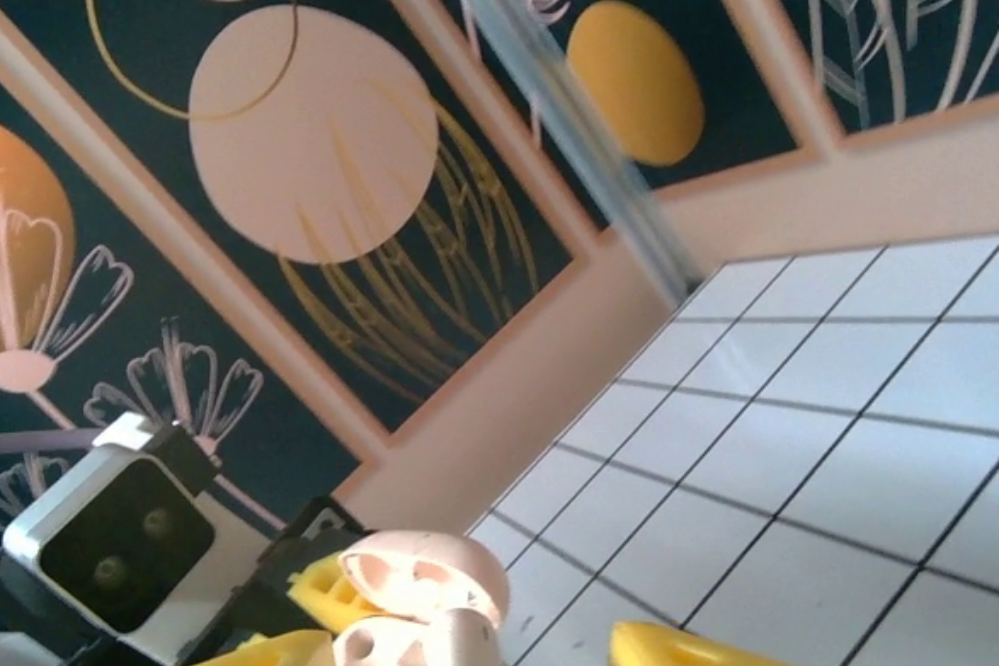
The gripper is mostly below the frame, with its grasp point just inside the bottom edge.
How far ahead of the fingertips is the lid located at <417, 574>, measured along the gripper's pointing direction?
about 59 millimetres

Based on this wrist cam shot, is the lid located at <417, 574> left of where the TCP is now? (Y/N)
Y

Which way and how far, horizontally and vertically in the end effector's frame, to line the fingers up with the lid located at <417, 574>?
11 millimetres to the left / 34 millimetres down

